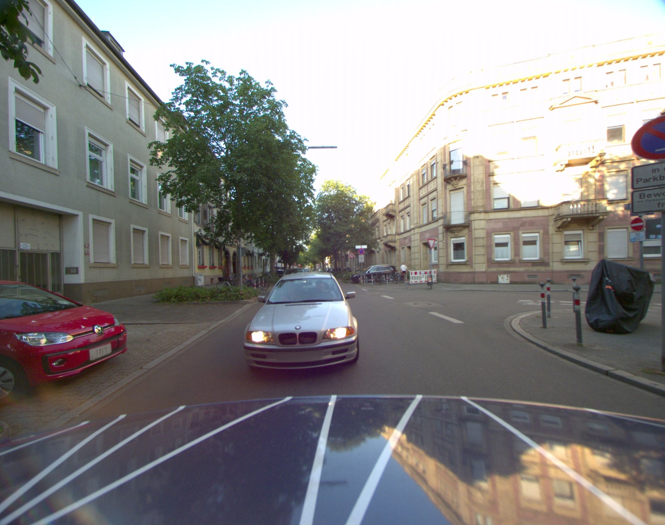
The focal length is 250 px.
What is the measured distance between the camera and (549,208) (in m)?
16.5

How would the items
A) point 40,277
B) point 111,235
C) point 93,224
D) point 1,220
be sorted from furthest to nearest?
point 111,235 → point 93,224 → point 40,277 → point 1,220

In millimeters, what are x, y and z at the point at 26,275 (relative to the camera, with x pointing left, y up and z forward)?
(10761, -464, 8983)

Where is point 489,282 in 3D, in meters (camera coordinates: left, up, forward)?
(-10.99, -1.44, 17.45)

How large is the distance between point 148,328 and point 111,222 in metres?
8.03

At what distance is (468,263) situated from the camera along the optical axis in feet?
58.5

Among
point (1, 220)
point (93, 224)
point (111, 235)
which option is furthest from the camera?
point (111, 235)

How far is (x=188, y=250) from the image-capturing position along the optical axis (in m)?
19.7

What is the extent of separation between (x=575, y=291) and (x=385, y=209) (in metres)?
24.8

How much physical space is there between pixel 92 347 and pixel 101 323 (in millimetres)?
712

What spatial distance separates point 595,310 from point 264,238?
72.8ft

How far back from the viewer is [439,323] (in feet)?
23.1

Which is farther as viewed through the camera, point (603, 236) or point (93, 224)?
point (603, 236)

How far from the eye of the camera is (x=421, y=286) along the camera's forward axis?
1834cm

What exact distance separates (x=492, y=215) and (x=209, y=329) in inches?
737

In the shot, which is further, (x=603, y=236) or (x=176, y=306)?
(x=603, y=236)

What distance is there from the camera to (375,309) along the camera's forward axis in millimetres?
9518

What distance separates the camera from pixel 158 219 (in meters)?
15.9

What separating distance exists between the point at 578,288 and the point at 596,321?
2.78 meters

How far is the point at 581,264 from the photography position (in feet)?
52.2

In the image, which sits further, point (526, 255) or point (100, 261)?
point (526, 255)

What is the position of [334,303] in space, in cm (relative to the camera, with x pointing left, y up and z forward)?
(-5, -91, 549)

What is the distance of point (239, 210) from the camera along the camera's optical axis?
13.4 meters
